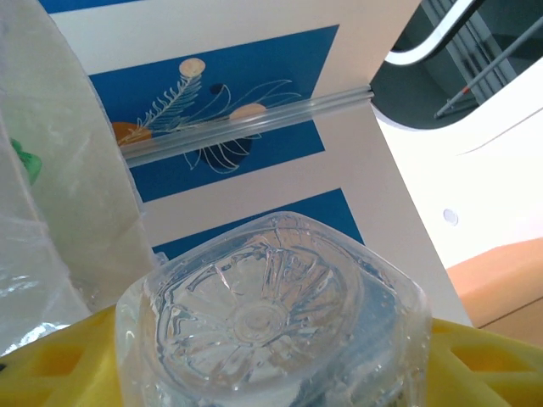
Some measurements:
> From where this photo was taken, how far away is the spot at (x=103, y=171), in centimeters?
35.7 cm
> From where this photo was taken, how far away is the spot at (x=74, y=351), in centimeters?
6.9 cm
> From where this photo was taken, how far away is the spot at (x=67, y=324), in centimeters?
13.3 cm
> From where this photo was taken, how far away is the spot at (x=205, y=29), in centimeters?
55.7 cm
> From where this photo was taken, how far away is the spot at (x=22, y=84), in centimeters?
28.2 cm
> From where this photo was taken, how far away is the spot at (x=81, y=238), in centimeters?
34.3 cm
